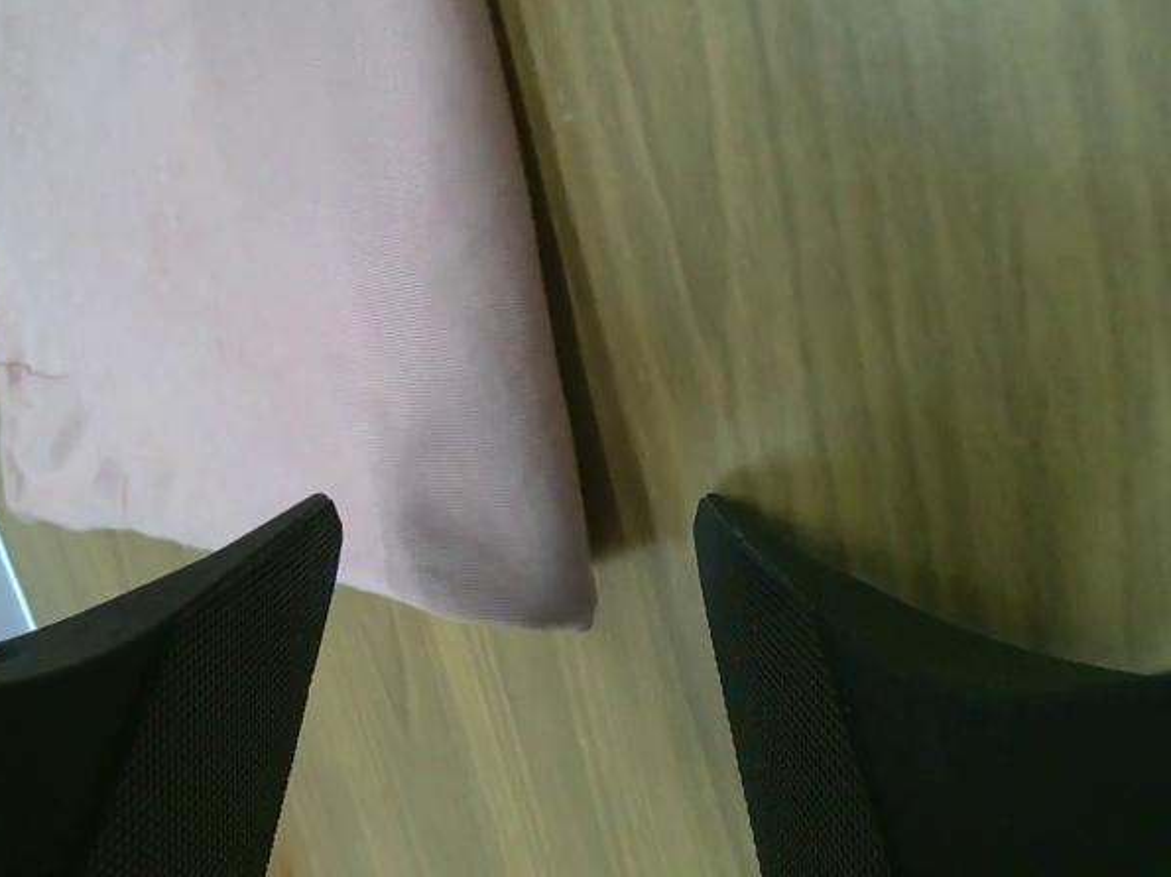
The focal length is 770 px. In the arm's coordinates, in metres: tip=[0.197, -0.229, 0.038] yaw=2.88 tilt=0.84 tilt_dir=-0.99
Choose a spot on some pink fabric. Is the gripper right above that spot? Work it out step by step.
Pink fabric: pixel (223, 158)
Where the gripper would land: (539, 497)
Error right in the picture ≈ -0.103 m
Error up in the picture ≈ 0.064 m
Picture right, in the arm's axes = (cos(yaw), sin(yaw)) = (cos(2.88), sin(2.88)) = (-0.966, 0.259)
Picture up, in the arm's axes = (-sin(yaw), cos(yaw)) = (-0.259, -0.966)
Move = error right × picture right + error up × picture up = -0.103 × (-0.966, 0.259) + 0.064 × (-0.259, -0.966) = (0.083, -0.089) m
Goal = tip + move = (0.197, -0.229) + (0.083, -0.089) = (0.280, -0.318) m
Length of the move = √(0.083² + (-0.089)²) = 0.122 m
Lined up (within 0.02 m)? 0.122 ≥ 0.02, so no
